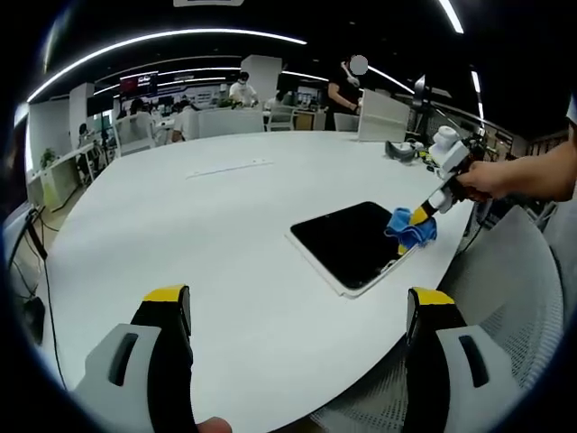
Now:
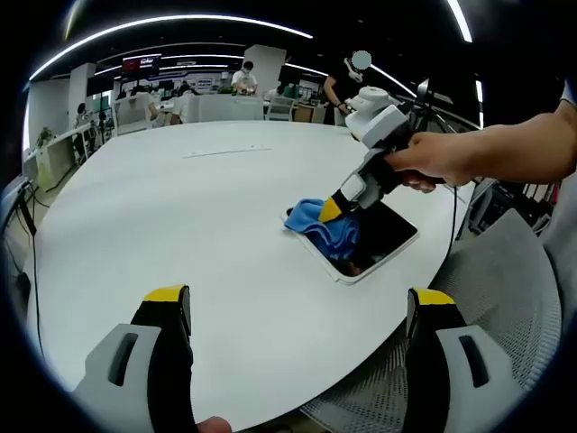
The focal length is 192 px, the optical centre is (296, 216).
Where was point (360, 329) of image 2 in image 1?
[365, 340]
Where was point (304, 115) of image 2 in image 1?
[305, 123]
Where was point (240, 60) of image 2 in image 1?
[237, 72]
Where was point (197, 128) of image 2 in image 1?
[200, 144]
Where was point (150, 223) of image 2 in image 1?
[159, 246]
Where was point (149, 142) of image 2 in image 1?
[152, 161]
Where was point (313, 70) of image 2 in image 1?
[310, 76]
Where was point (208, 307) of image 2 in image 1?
[220, 326]
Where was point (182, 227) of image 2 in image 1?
[191, 250]
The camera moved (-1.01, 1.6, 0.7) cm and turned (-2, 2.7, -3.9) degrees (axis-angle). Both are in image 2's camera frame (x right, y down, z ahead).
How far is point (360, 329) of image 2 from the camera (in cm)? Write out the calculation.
Same point in image 1: (365, 340)
Lens distortion: too large to triangulate
Depth by eye ≈ 17.8 cm
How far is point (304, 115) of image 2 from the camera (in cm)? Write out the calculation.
Same point in image 1: (305, 123)
Lens distortion: too large to triangulate
Depth by eye ≈ 399.2 cm
